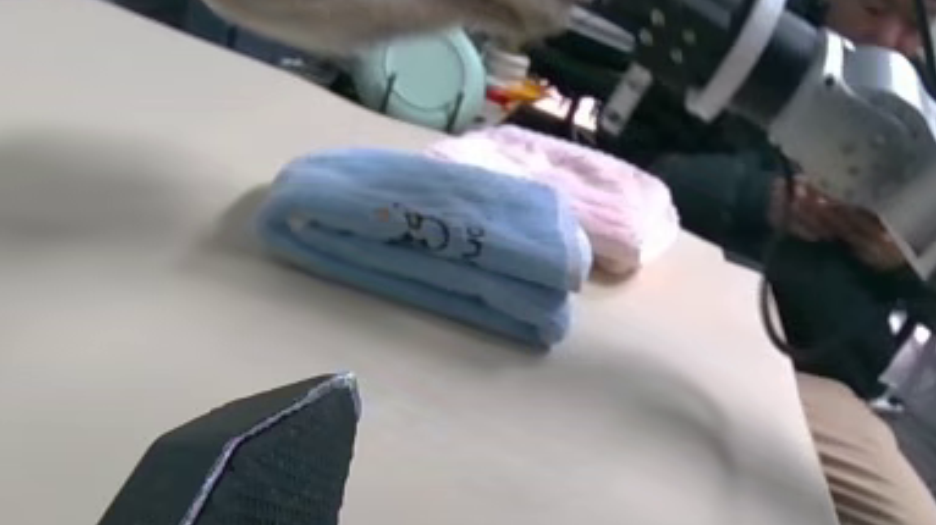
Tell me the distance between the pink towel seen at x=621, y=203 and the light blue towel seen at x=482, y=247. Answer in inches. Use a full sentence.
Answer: The pink towel seen at x=621, y=203 and the light blue towel seen at x=482, y=247 are 7.8in apart.
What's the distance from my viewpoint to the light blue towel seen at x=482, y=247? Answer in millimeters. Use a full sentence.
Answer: The distance between the lens and the light blue towel seen at x=482, y=247 is 468mm.
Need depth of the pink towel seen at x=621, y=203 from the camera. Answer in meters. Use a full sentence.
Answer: Along the camera's viewing axis, the pink towel seen at x=621, y=203 is 0.648m out.
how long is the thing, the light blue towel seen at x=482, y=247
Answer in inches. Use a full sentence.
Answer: Taking its longest dimension, the light blue towel seen at x=482, y=247 measures about 6.1in.
